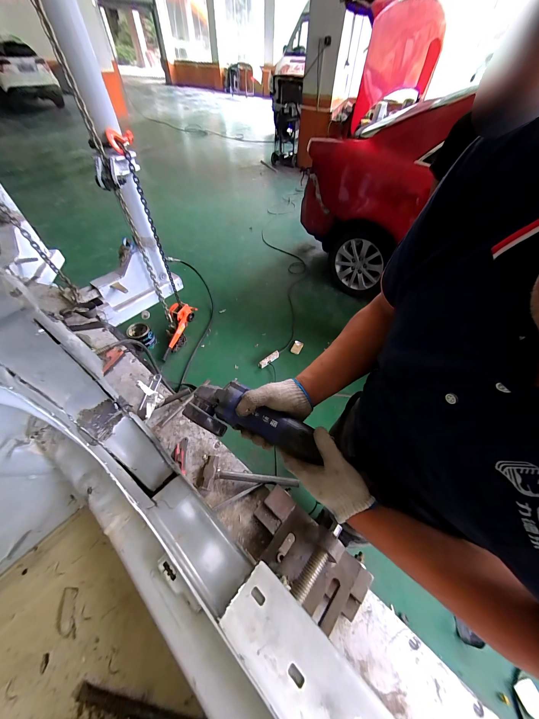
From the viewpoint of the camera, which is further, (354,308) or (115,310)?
(354,308)

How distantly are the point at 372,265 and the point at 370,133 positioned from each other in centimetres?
86.2

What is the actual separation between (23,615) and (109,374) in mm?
837

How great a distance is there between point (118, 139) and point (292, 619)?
5.698 feet

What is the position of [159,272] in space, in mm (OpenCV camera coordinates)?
(-734, -584, 1604)

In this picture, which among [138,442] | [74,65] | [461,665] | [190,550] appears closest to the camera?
[190,550]

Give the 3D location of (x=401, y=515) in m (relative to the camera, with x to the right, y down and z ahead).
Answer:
(0.192, 0.228, 0.348)

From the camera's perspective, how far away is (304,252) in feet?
8.860

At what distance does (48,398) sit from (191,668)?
1.222ft

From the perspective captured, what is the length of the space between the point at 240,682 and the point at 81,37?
6.727 feet

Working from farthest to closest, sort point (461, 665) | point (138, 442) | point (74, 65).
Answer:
point (74, 65)
point (461, 665)
point (138, 442)

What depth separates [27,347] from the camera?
295 mm

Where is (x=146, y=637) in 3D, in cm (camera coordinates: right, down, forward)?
(-18.6, 42.2, 36.2)

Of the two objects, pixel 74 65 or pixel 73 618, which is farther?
pixel 74 65

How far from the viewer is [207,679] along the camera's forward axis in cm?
26.8

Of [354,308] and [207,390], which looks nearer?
[207,390]

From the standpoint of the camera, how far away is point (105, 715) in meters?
0.325

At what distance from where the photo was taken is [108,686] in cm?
33.8

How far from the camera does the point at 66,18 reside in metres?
0.952

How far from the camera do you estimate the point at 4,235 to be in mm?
1610

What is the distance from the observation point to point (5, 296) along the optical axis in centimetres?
25.7

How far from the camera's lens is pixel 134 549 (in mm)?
339

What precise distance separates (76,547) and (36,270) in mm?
1836
